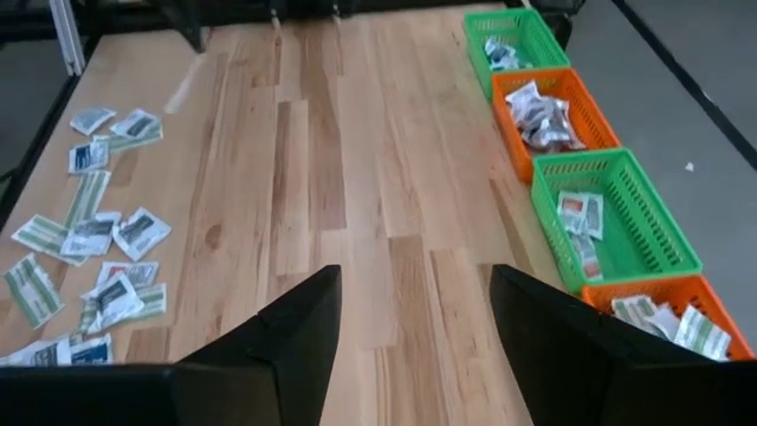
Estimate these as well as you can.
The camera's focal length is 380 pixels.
Find the distance between the green basket near (645, 252) and the camera. I need it in m. No need to be exact.
I'd say 0.40 m.
Relative to where the hand is now, is the green basket near (645, 252) left or right?
I'm going with right.
